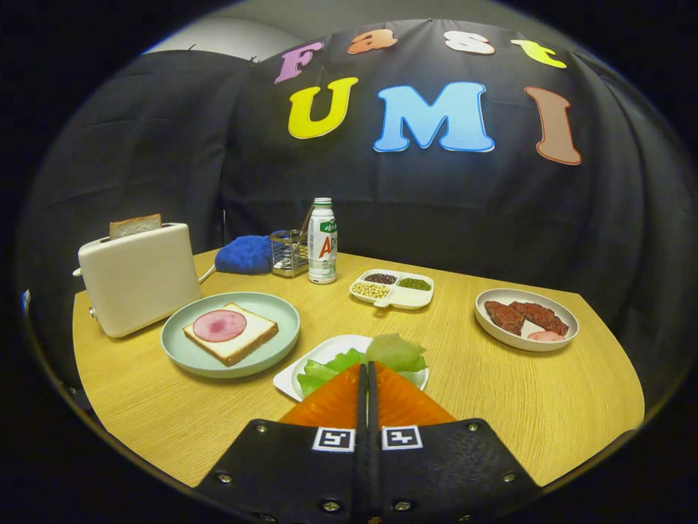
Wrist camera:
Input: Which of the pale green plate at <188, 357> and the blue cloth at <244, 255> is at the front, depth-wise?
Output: the pale green plate
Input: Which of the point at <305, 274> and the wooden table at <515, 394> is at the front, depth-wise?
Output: the wooden table at <515, 394>
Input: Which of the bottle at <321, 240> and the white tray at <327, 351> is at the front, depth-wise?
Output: the white tray
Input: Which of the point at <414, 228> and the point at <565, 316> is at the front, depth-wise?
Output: the point at <565, 316>
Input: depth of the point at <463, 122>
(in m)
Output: 0.498 metres or so.
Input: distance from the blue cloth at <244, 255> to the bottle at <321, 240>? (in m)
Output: ~0.223 metres
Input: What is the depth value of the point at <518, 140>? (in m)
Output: 0.440 metres.
